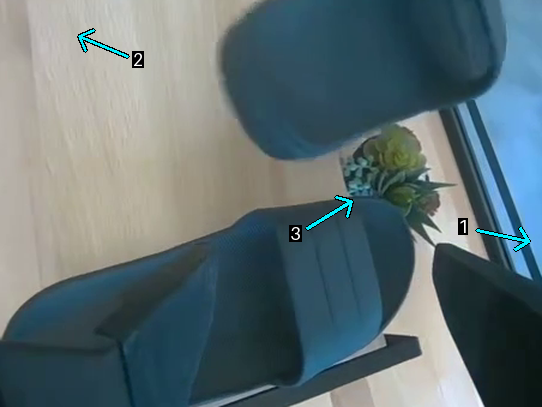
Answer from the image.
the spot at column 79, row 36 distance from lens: 26.0 cm
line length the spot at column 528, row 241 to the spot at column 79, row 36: 210.2 cm
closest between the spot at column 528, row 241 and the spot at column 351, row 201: the spot at column 351, row 201
